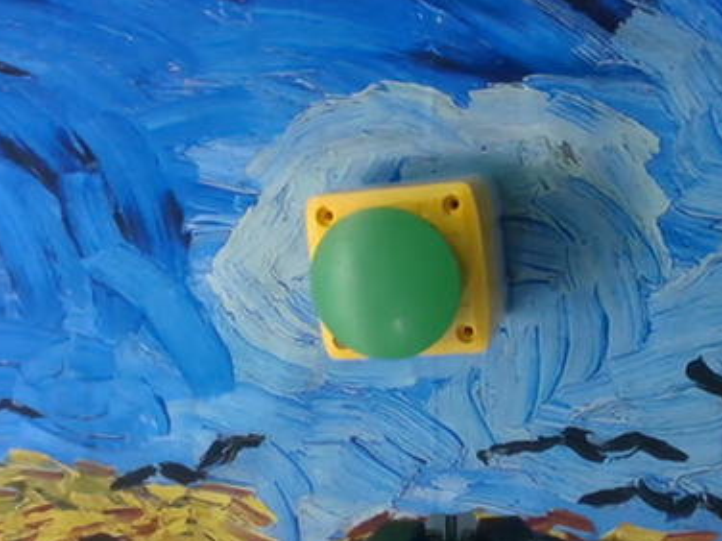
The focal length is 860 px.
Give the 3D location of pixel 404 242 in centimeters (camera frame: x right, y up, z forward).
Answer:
(1.6, 1.0, 32.1)

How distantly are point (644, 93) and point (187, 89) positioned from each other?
21.2 centimetres

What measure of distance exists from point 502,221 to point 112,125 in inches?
7.68

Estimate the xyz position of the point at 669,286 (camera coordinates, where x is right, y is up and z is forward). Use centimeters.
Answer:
(13.8, -0.7, 37.6)

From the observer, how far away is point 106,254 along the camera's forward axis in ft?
1.490

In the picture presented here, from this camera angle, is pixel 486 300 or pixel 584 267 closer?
pixel 486 300

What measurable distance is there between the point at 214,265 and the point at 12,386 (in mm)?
135

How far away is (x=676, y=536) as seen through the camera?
0.393 m

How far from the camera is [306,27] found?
0.404 m

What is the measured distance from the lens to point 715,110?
14.11 inches

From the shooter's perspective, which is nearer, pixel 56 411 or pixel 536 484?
pixel 536 484

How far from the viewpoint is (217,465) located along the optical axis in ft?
1.499

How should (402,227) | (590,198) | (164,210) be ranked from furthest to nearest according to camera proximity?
(164,210) > (590,198) > (402,227)

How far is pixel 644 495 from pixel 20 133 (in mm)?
351

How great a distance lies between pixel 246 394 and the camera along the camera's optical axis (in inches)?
17.54

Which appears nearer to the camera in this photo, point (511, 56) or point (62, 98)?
point (511, 56)

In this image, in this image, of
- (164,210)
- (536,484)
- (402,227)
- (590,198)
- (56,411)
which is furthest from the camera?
(56,411)

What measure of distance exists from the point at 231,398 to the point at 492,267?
0.167 m

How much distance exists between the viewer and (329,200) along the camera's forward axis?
350 mm

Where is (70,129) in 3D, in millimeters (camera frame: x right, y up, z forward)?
(-140, 69, 447)

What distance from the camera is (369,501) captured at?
0.436 m

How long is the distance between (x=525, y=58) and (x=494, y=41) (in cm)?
1.5

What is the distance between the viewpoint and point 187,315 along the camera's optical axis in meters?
0.448
